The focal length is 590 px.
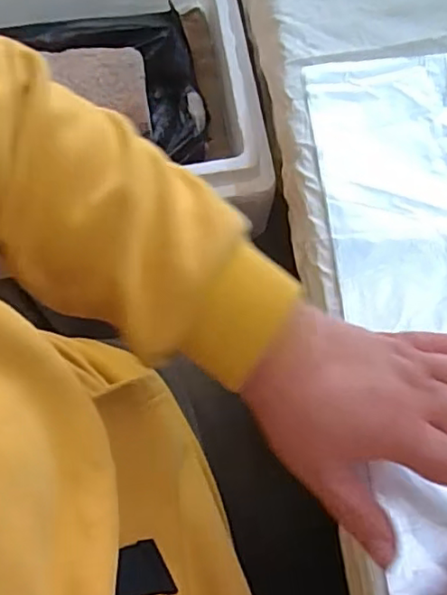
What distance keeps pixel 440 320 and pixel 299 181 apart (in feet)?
0.47

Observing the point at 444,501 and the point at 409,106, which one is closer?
the point at 444,501

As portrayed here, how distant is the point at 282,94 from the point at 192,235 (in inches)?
8.61

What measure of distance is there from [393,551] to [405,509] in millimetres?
39

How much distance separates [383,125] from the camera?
1.462ft

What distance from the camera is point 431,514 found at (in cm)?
34.9

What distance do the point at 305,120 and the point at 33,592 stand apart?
0.36m

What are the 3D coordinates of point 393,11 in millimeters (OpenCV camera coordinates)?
(147, -248, 483)

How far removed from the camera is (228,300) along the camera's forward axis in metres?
0.31

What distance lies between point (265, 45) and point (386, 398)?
0.35 metres

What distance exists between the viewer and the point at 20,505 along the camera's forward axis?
0.22 meters

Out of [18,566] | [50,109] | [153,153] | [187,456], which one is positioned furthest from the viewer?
[187,456]

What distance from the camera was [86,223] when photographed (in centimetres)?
30.4

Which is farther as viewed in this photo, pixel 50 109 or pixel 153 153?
pixel 153 153

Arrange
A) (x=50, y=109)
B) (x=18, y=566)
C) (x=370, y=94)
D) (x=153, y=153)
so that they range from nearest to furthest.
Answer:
1. (x=18, y=566)
2. (x=50, y=109)
3. (x=153, y=153)
4. (x=370, y=94)

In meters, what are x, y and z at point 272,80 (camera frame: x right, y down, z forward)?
(0.043, -0.189, 0.491)

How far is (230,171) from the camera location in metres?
0.52

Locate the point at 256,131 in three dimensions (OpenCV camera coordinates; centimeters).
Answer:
(3.2, -15.8, 53.8)

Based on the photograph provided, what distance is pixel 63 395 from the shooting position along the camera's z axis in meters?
0.28

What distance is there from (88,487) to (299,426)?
0.357 feet

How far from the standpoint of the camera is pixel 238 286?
312mm

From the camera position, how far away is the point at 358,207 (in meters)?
0.42
